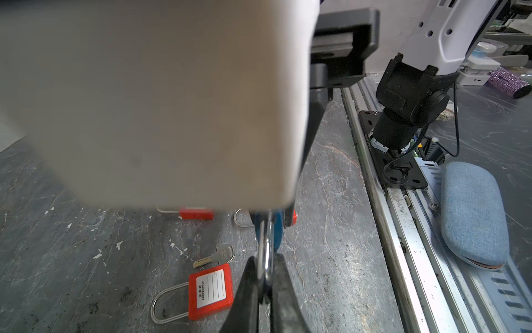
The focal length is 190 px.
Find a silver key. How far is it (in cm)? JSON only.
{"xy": [219, 255], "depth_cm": 24.2}
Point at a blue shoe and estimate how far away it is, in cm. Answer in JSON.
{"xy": [471, 212], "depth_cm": 24.0}
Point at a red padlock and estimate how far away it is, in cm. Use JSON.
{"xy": [209, 290], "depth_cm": 20.2}
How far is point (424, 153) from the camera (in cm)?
36.0
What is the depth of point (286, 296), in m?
0.068
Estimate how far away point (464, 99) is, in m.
0.473
